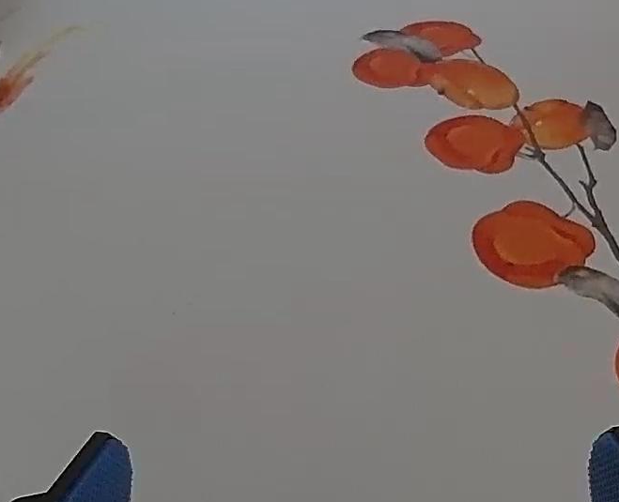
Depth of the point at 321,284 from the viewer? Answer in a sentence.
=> The point at 321,284 has a depth from the camera of 28.2 cm.
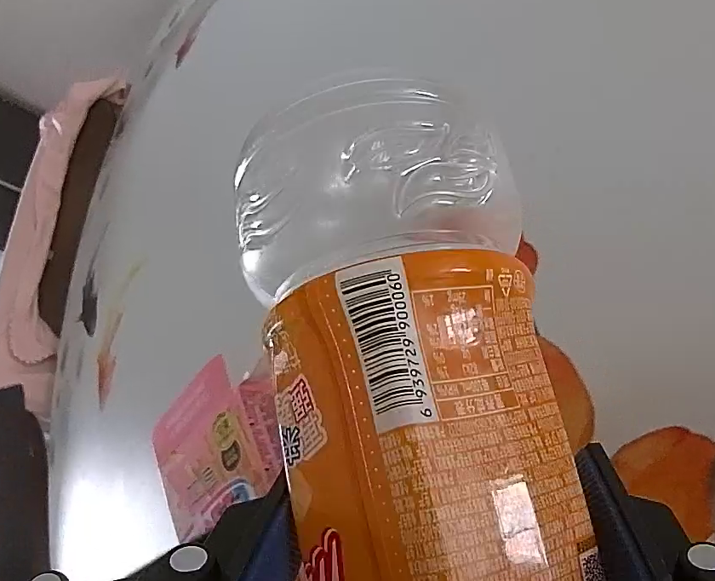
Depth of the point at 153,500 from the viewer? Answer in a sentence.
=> The point at 153,500 has a depth from the camera of 31.3 cm.
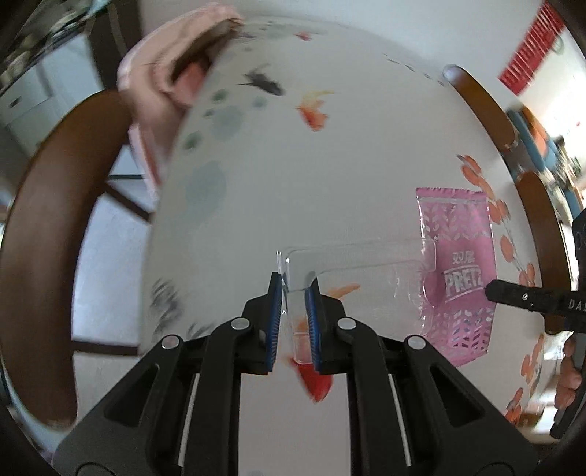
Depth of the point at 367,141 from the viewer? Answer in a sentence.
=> The point at 367,141 has a depth from the camera of 31.9 cm.
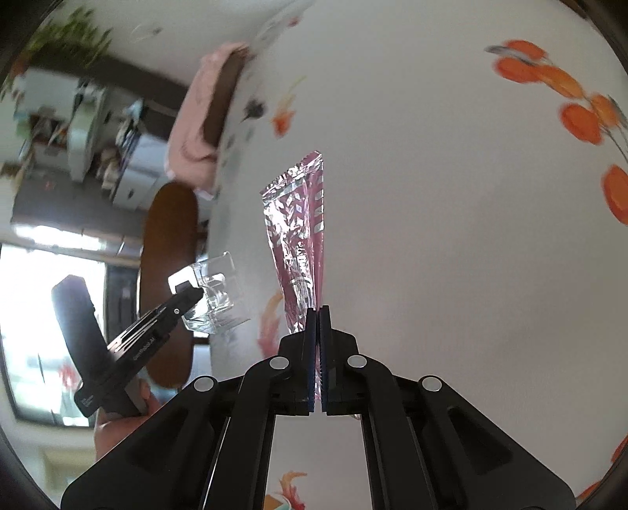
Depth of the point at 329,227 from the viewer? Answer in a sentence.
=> The point at 329,227 has a depth from the camera of 24.2 cm.
